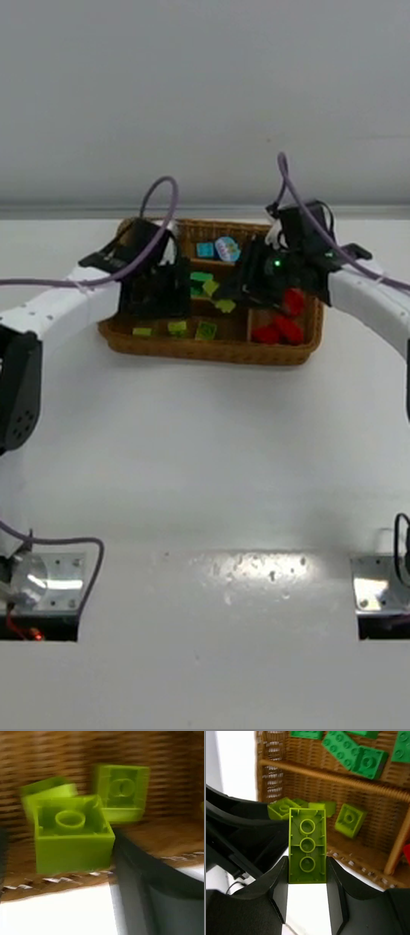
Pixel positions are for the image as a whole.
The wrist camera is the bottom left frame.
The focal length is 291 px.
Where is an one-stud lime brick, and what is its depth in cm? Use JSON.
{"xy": [69, 831], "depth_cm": 13.1}
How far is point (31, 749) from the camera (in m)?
0.207
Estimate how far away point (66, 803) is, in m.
0.143
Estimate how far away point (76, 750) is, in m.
0.216
